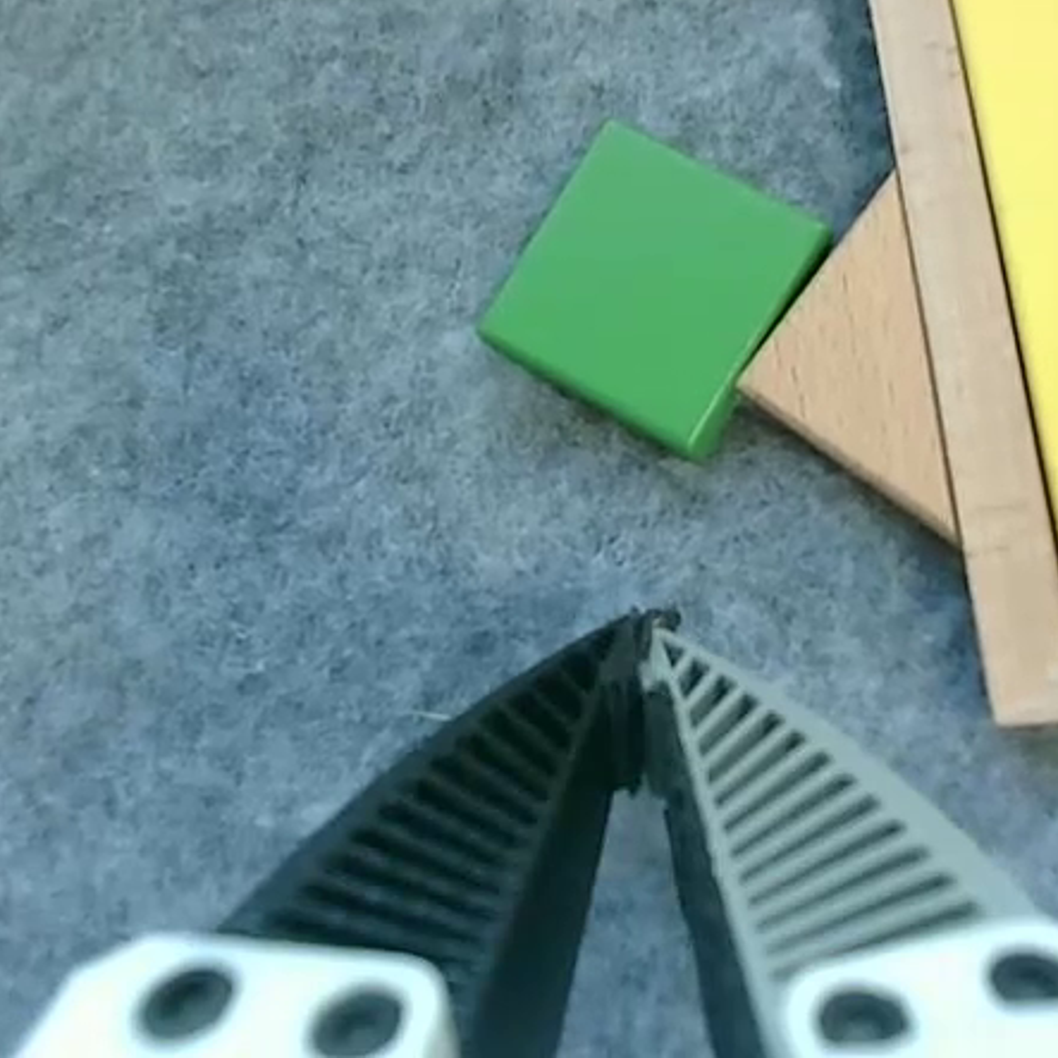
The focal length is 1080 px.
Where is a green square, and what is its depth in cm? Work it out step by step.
Pixel: (662, 268)
Endpoints: (588, 400), (716, 173)
Apparent size = √((716 − 588)² + (400 − 173)²) = 261 px
Real size ≈ 3.5 cm
Distance from the camera = focal length × real size / apparent size = 1080 × 3.5 / 261 = 14.5 cm
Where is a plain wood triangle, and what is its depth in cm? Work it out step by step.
Pixel: (844, 371)
Endpoints: (741, 387), (927, 356)
Apparent size = √((927 − 741)² + (387 − 356)²) = 189 px
Real size ≈ 2.4 cm
Distance from the camera = focal length × real size / apparent size = 1080 × 2.4 / 189 = 13.7 cm
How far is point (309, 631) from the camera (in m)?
0.161
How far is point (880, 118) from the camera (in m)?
0.152
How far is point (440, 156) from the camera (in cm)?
17.0
